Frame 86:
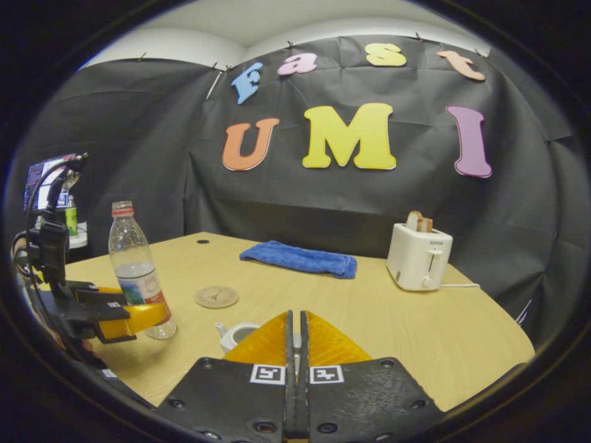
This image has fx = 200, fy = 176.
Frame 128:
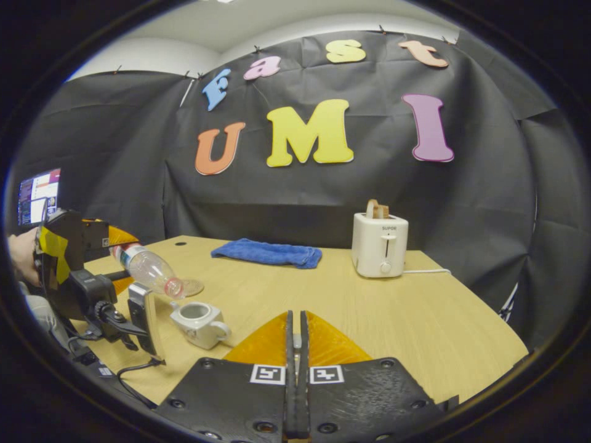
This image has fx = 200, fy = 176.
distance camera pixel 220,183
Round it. Approx. 35 inches.
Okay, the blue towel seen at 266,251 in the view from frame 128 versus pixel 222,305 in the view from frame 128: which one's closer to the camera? Pixel 222,305 in the view from frame 128.
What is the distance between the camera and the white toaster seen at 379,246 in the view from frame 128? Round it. Approx. 17 inches.
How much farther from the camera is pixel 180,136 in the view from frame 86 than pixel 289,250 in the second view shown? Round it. 17 inches.
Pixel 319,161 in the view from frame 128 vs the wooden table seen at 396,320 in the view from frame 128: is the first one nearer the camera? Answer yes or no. No.
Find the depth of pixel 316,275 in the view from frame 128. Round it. Approx. 19 inches.
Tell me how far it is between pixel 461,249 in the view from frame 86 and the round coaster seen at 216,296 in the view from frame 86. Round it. Approx. 29 inches.
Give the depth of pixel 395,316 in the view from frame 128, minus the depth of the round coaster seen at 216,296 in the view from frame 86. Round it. -3 inches.
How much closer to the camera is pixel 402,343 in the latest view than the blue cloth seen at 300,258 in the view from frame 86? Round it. 15 inches.
